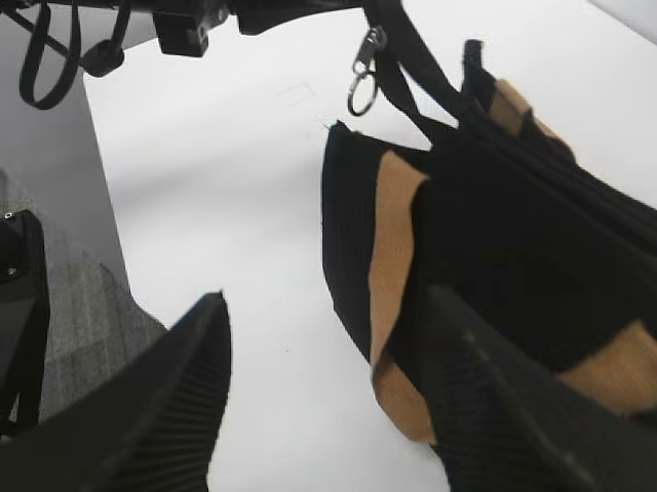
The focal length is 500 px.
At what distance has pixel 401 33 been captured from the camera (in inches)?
9.66

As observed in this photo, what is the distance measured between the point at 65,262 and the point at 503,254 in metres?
1.62

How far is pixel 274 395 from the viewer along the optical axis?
37.9 cm

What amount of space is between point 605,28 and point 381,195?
41.1cm

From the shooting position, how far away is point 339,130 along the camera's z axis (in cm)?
27.9

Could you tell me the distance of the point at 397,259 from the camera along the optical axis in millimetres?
262

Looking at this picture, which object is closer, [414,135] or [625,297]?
[625,297]

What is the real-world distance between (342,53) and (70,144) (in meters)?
0.48

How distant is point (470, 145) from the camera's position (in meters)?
0.23

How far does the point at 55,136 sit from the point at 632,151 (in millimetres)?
777

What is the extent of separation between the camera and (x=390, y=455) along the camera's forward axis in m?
0.34

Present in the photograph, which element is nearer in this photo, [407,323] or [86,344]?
[407,323]

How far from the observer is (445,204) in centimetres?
23.8

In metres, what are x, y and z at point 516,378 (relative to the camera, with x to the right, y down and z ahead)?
(0.030, 0.024, 0.081)

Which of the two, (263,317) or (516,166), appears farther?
(263,317)

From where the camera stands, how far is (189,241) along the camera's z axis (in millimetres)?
482

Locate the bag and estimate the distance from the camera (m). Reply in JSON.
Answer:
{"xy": [535, 226], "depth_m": 0.205}

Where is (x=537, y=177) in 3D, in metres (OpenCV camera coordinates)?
(0.084, -0.020, 0.206)
